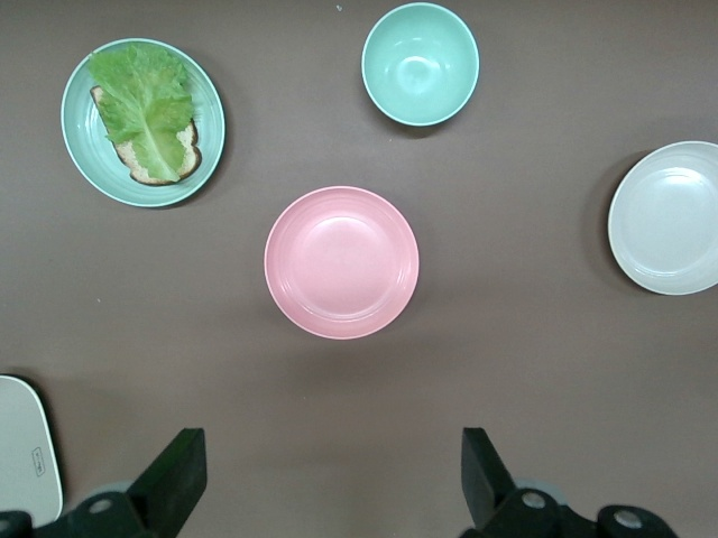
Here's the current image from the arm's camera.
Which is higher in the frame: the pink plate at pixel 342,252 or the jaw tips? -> The pink plate at pixel 342,252
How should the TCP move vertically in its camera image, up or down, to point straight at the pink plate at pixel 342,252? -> Up
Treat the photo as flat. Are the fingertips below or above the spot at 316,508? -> Above
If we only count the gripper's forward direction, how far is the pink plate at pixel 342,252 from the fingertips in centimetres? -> 41.8 centimeters
